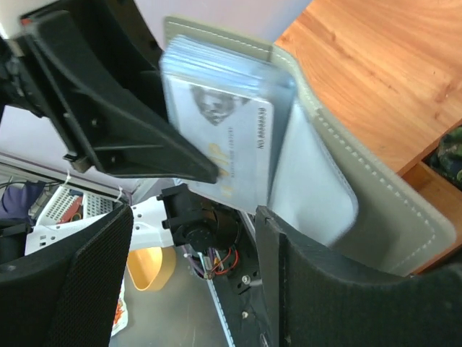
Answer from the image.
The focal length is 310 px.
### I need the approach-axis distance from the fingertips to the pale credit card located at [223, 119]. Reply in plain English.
3.5 centimeters.

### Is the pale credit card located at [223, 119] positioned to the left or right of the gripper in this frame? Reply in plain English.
Right, judging by the image.

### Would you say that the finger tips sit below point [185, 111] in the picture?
Yes.

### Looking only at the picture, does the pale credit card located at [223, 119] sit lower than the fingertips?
No.

